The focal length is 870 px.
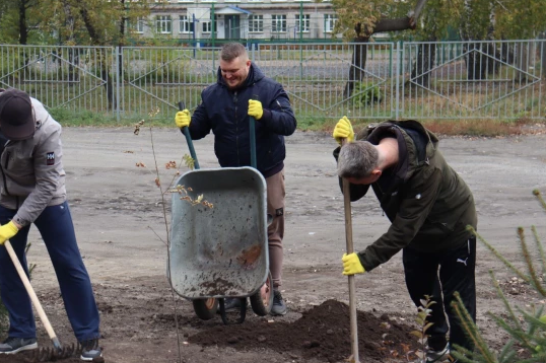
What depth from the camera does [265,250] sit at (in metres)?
5.83

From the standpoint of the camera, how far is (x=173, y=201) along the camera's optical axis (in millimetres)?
6074

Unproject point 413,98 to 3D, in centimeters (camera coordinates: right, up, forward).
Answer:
(316, 186, 1976)

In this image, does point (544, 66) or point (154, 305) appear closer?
point (154, 305)

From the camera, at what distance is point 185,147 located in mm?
16636

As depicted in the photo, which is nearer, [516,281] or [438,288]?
[438,288]

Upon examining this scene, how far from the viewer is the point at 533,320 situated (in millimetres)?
2835

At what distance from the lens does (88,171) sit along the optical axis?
13.7 metres

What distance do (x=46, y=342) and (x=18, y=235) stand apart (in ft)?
2.78

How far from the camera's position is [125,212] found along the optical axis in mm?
10951

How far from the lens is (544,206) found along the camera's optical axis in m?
2.96

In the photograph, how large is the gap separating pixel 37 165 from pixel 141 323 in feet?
5.55

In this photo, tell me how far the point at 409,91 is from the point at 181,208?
1417cm

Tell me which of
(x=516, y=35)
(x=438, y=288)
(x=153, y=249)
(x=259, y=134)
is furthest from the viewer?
(x=516, y=35)

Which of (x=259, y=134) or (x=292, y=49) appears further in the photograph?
(x=292, y=49)

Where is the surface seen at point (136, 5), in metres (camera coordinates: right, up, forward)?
(-3.77, 4.86, 24.12)

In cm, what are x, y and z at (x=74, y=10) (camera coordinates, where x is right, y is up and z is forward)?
(-537, 463, 2361)

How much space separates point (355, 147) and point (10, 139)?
1.99 m

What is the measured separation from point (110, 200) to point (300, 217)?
9.03 feet

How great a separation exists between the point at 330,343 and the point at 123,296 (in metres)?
2.10

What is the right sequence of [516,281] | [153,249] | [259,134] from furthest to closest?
[153,249] > [516,281] > [259,134]

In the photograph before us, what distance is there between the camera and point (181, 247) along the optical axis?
20.4 ft

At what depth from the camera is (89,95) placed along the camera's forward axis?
820 inches
